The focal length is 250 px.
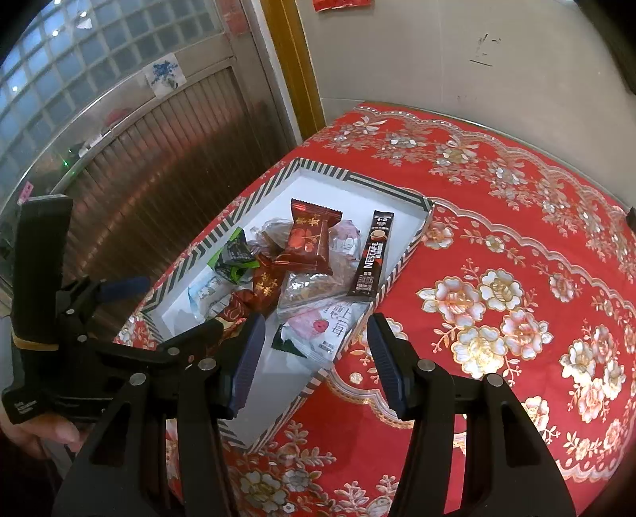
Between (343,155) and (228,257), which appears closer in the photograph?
(228,257)

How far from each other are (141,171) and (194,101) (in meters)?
0.19

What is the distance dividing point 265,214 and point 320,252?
0.581ft

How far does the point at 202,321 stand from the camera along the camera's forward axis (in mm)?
262

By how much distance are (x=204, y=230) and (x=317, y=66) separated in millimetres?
567

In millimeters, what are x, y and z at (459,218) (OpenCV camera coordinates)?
(191, -56, 281)

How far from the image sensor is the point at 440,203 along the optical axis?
0.30 metres

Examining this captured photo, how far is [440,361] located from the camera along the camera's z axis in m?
0.20

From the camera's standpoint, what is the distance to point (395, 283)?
25.3cm

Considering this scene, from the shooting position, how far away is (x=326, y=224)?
0.22m

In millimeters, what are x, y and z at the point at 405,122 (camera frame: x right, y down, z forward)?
(196, -298, 445)

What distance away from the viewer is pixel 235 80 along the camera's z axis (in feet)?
1.49

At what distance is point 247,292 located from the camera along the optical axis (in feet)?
0.79

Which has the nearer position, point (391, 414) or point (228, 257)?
point (391, 414)

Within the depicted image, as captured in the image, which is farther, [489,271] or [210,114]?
[210,114]

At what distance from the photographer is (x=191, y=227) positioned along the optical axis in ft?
1.83

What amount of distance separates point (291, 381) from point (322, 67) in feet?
2.43

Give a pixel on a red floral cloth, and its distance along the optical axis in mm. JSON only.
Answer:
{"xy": [497, 247], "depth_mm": 246}
